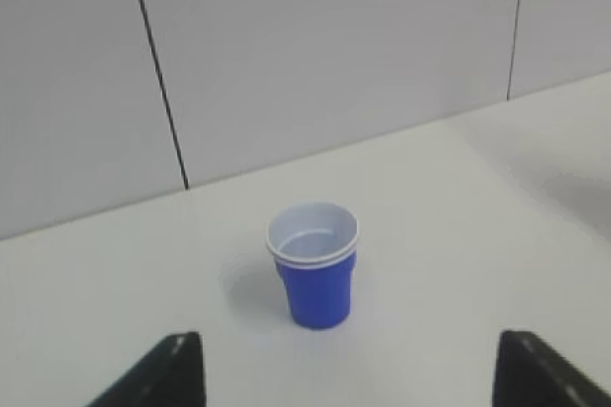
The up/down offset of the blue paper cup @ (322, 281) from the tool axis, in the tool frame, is 12 cm down.
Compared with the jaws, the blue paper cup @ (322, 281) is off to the left.
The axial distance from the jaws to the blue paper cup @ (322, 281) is 27 cm.
